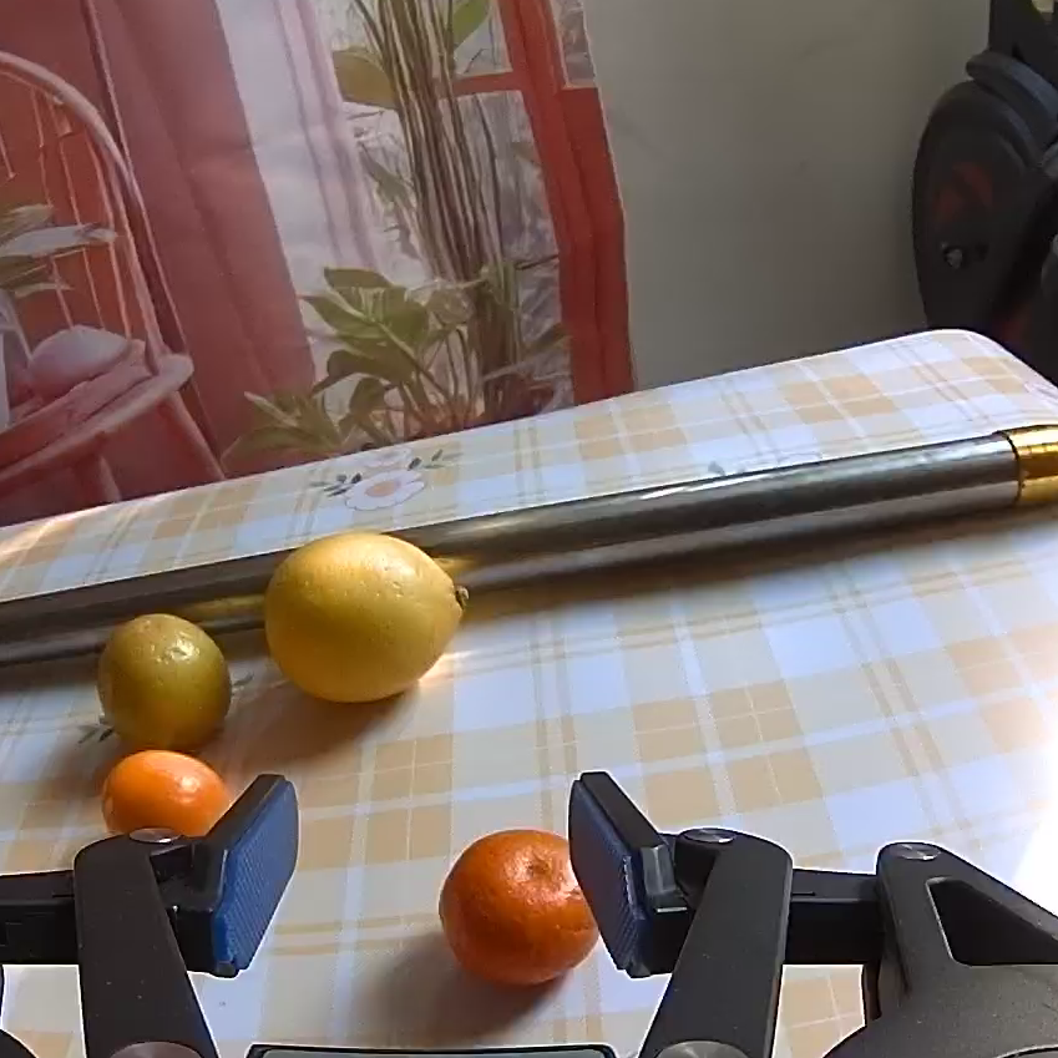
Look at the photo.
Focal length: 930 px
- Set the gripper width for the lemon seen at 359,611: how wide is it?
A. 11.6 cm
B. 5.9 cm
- B.
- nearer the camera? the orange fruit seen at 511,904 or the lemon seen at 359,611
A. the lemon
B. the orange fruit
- B.
